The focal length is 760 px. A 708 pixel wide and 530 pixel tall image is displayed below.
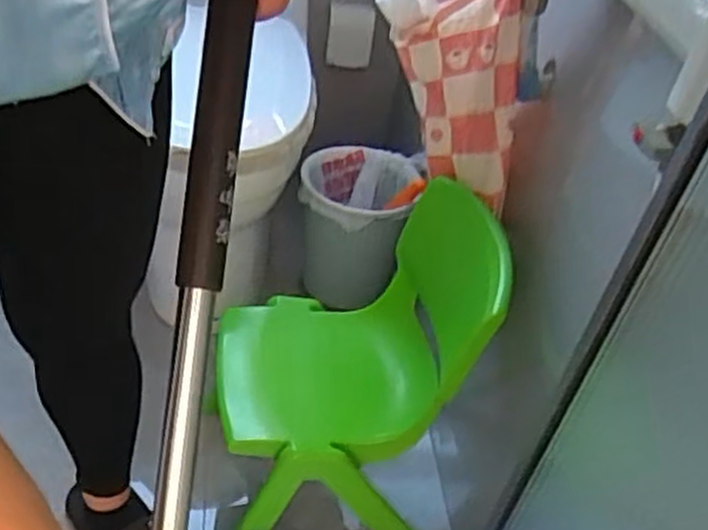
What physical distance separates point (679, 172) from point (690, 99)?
2.44 inches

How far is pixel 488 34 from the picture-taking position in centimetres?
98.6

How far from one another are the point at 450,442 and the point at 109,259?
701 millimetres

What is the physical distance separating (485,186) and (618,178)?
0.162m

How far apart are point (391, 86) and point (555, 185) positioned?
0.907 meters

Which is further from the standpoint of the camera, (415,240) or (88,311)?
(415,240)

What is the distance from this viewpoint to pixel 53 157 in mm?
836

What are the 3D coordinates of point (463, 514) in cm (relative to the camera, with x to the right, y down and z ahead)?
(18.3, 41.8, 122.4)

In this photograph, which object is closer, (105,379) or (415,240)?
(105,379)

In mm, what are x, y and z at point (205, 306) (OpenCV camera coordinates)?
(-98, 29, 500)

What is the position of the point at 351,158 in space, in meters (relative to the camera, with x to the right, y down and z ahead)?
(-0.007, -0.214, 1.668)

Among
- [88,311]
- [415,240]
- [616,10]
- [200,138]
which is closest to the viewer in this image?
[200,138]

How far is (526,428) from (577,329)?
15.5 centimetres

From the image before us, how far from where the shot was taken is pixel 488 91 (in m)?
0.995

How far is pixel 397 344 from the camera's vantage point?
1.090 m

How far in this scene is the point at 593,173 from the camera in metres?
1.023

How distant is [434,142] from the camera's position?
109.5cm

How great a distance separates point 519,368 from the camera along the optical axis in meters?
1.066

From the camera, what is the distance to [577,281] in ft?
3.392

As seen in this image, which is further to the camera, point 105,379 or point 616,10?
point 616,10

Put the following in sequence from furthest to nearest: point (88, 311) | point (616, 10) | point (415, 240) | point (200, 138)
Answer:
point (415, 240), point (616, 10), point (88, 311), point (200, 138)

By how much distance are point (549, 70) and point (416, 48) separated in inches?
7.22

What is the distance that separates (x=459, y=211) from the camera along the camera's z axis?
1.061m
